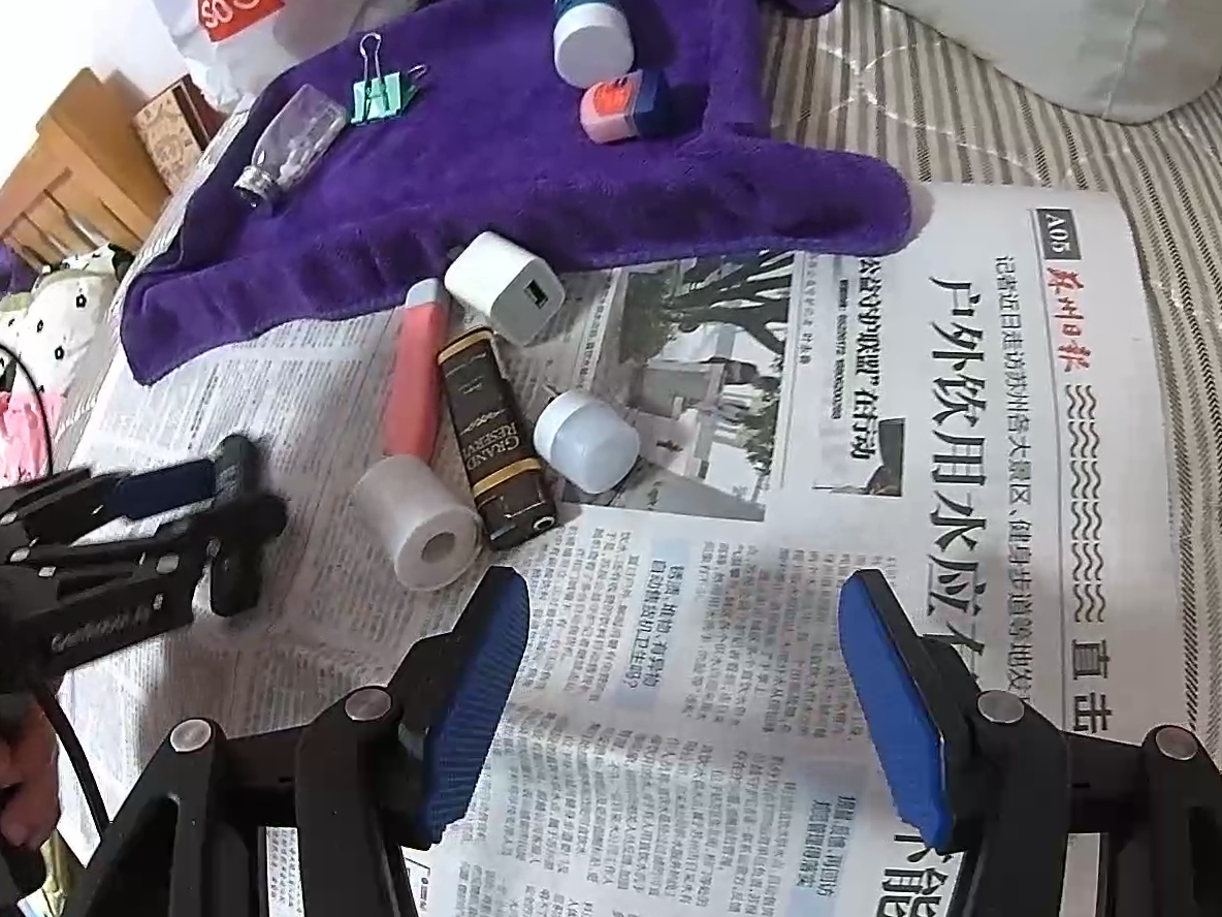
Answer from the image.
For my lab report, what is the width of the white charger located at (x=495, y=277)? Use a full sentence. To fit around the white charger located at (x=495, y=277), the fingers should spread 1.0 in.
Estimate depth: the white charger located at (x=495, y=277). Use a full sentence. From the viewpoint of this photo, the white charger located at (x=495, y=277) is 7.6 in away.
